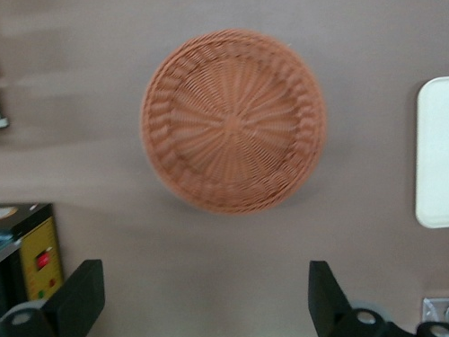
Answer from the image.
To get my fingers lined up with the basket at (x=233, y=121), which way and how far do I move sideways?
Answer:
Right by 1.1 cm
how far till the fingertips are even with the basket
Answer:
About 44.0 cm
To point directly at the basket, which way does the arm need to shift in the wrist camera view, upward or downward?
Answer:
Up
